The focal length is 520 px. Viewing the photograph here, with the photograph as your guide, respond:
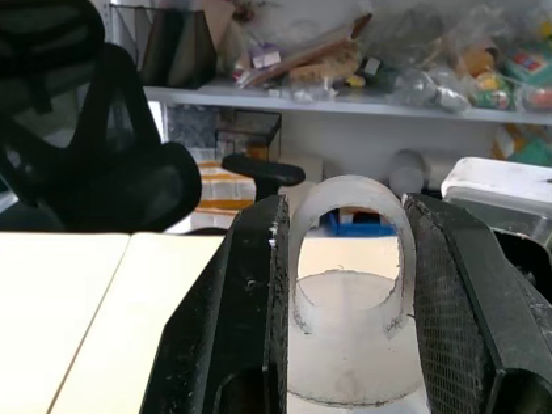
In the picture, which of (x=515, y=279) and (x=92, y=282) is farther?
(x=92, y=282)

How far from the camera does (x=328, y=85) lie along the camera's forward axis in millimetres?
1540

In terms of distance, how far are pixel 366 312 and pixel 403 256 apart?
0.017m

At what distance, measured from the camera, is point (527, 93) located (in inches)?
56.01

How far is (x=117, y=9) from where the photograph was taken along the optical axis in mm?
1517

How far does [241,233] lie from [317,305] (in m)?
0.036

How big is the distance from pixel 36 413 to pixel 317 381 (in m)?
0.360

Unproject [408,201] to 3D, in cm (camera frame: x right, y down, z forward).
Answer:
(2.6, -0.1, 10.1)

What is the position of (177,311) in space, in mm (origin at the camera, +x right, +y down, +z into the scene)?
(-13, 14, 71)

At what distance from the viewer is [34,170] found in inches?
42.51

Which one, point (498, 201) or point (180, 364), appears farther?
point (498, 201)

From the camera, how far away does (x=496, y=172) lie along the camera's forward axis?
161 millimetres

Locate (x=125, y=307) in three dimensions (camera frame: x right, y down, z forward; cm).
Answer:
(-14.6, 9.7, 51.4)

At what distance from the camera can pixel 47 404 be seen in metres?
0.401

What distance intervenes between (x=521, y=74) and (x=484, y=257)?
1.589 meters

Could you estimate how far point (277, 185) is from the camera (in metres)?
1.282

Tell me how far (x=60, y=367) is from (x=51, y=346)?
0.100ft

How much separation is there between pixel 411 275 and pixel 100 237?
589 millimetres

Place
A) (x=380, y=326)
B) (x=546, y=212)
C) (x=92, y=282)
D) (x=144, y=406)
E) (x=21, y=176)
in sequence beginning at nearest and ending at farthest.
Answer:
(x=144, y=406), (x=380, y=326), (x=546, y=212), (x=92, y=282), (x=21, y=176)

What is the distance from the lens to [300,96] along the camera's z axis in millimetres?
1504

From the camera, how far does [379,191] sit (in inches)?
3.84

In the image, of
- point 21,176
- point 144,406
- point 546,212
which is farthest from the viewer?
point 21,176

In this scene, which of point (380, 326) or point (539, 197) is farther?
point (539, 197)
